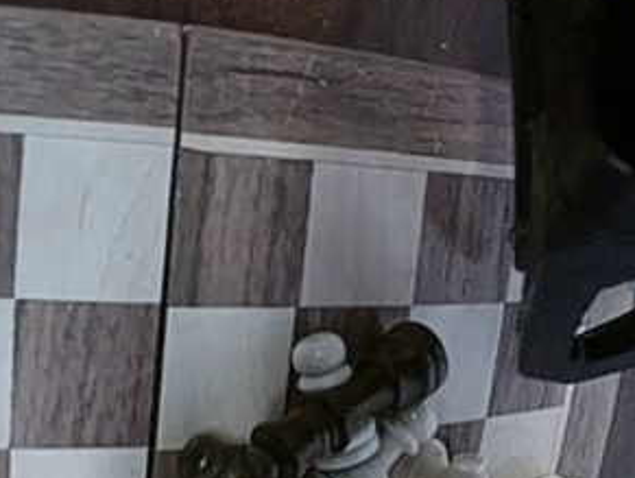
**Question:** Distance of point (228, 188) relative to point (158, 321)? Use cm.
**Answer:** About 3.0 centimetres, straight-line.

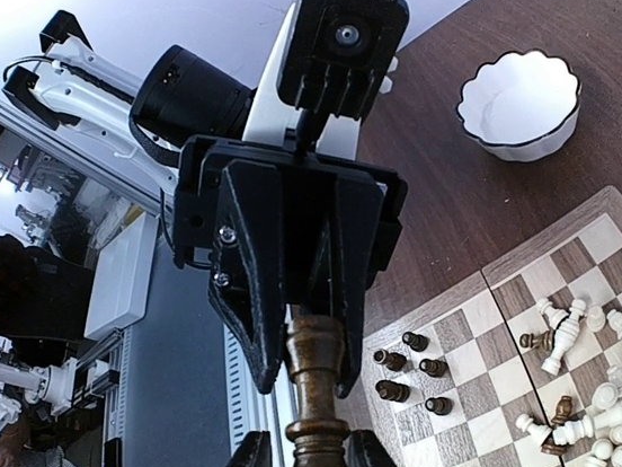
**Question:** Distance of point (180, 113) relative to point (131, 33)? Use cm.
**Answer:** About 49.4 centimetres, straight-line.

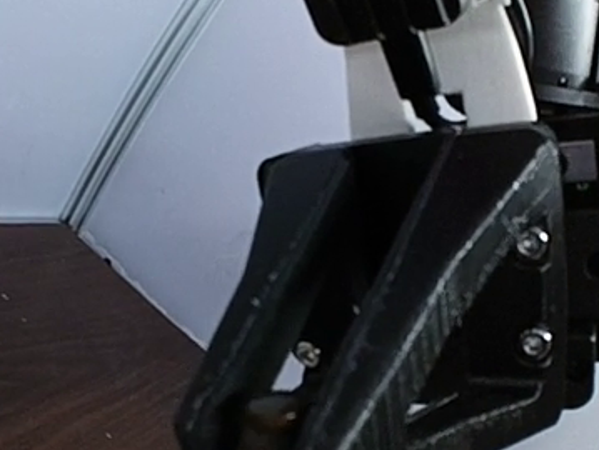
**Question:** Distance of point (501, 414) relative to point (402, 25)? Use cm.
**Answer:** About 8.2 centimetres, straight-line.

